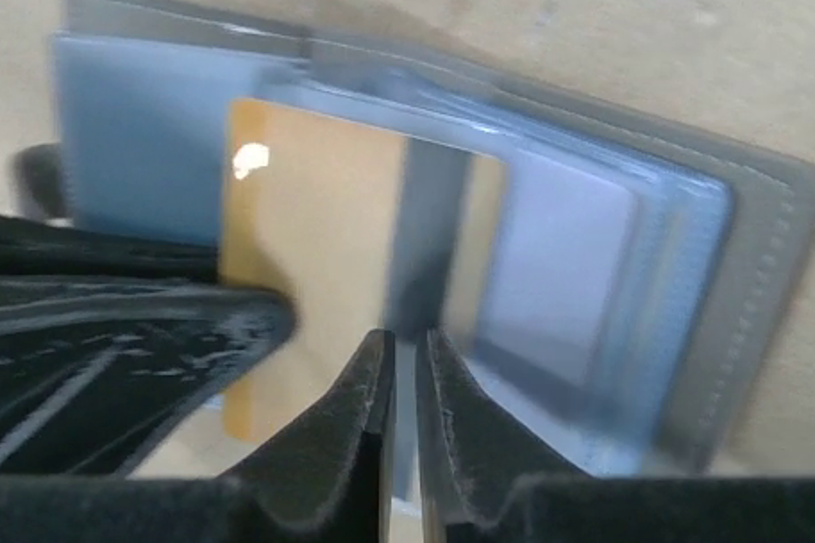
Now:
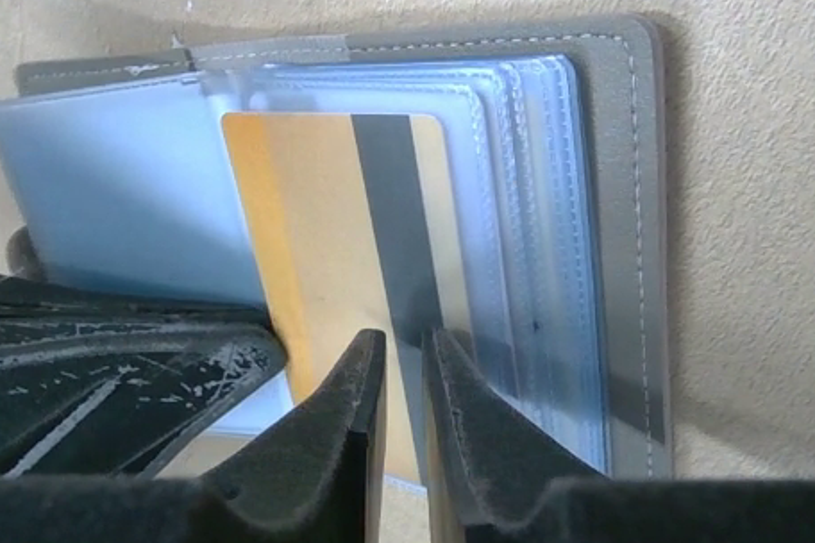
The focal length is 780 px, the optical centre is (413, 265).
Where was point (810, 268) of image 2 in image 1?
out of view
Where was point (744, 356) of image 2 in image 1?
out of view
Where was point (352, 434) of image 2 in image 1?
on the gripper
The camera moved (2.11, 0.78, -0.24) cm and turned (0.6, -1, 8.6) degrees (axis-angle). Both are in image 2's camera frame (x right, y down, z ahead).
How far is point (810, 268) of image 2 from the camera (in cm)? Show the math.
In image 1: out of view, so can't triangulate
Depth by eye ~ 11.9 cm
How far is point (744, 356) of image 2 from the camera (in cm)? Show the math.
In image 1: out of view, so can't triangulate
Depth by eye ~ 13.0 cm
